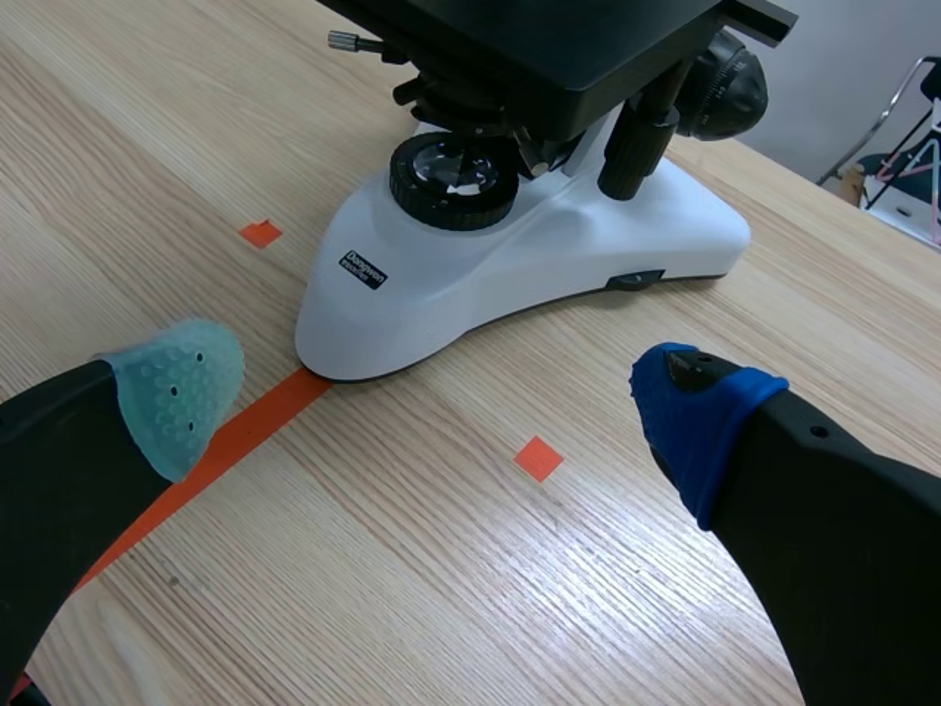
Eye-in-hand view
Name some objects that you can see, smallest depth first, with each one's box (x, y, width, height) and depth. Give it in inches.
orange tape strip: [76, 369, 255, 221]; 11.0 in
orange tape square: [515, 437, 48, 45]; 11.8 in
white and black microscope: [296, 0, 501, 381]; 12.7 in
orange tape square: [240, 219, 42, 30]; 13.8 in

